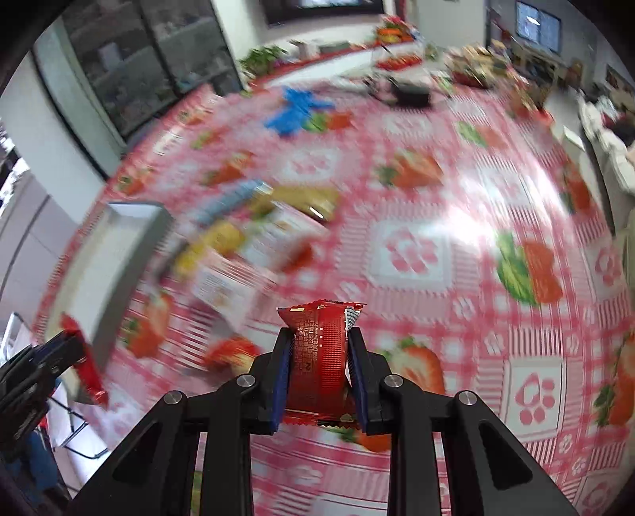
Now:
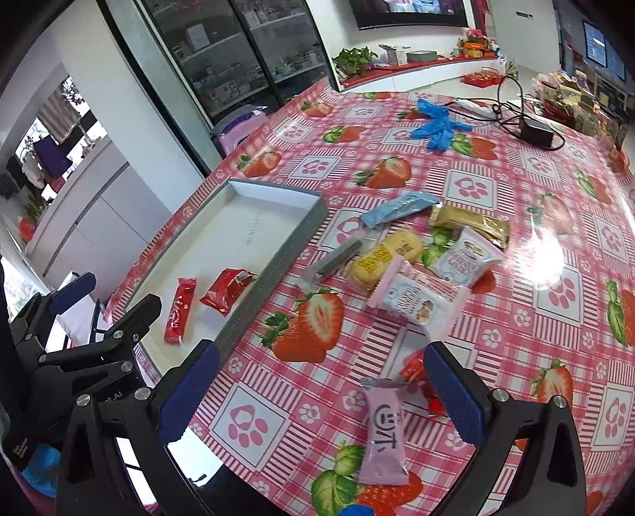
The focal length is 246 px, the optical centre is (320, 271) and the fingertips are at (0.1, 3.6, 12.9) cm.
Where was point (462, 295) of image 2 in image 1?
[262, 277]
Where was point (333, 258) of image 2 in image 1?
[168, 260]
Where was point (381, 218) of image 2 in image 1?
[207, 214]
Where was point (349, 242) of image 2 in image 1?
[180, 243]
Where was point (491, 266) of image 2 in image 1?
[308, 242]
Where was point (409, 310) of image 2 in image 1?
[209, 300]
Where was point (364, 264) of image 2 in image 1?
[185, 262]
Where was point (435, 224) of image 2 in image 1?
[255, 209]
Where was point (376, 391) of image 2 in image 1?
[193, 380]
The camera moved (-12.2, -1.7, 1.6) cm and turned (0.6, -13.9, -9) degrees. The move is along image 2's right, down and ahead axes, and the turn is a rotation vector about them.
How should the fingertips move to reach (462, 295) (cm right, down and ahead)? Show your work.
Match in image 1: (262, 277)
Lens distortion: too large to triangulate
Estimated depth ≈ 18.2 cm
Right of the camera ≈ 12.1 cm
Down from the camera ≈ 2.0 cm
Offset = (right, down, depth) − fingertips = (12.1, 2.0, 18.2) − (0.1, 3.6, 12.9) = (12.0, -1.6, 5.3) cm
Between the fingers? no
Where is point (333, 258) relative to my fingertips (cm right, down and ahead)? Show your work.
Match in image 1: (168, 260)
Lens distortion: too large to triangulate
Estimated depth ≈ 25.1 cm
Right of the camera = (x − centre x) × depth / focal length = (333 − 320) × 25.1 / 246 = 1.3 cm
Down from the camera = (y − centre y) × depth / focal length = (258 − 271) × 25.1 / 246 = -1.3 cm
Offset = (right, down, depth) − fingertips = (1.3, -1.3, 25.1) − (0.1, 3.6, 12.9) = (1.2, -4.9, 12.2) cm
Between the fingers? no
